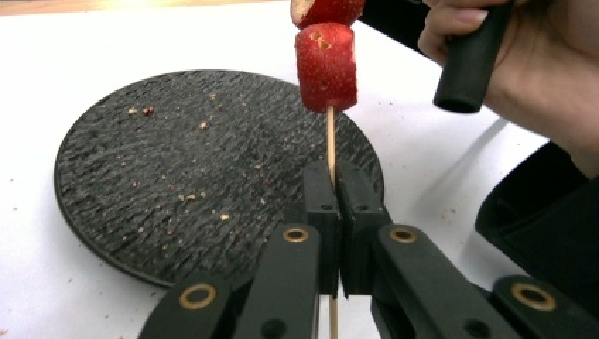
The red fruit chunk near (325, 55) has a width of 2 centimetres.
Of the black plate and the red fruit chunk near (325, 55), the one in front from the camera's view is the red fruit chunk.
